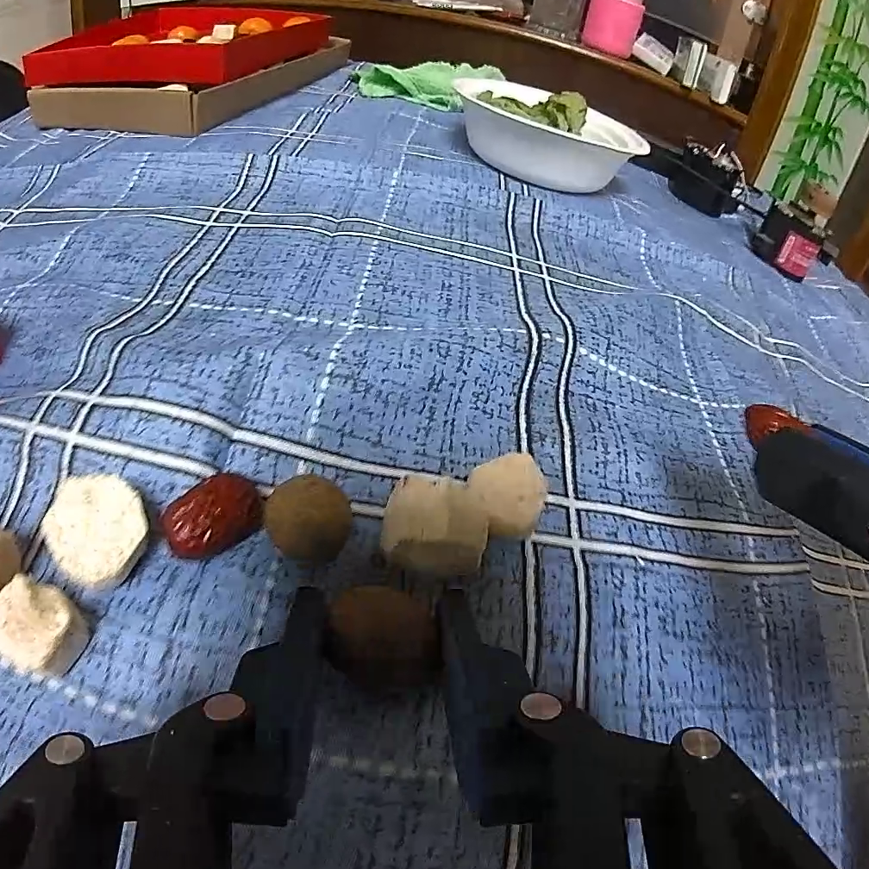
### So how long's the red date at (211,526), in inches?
1.1

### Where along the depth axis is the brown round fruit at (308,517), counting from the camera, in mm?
127

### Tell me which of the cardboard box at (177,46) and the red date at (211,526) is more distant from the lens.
cardboard box

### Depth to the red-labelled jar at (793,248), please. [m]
0.302

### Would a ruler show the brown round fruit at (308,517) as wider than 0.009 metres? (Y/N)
Y

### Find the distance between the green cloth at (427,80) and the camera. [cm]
41.3

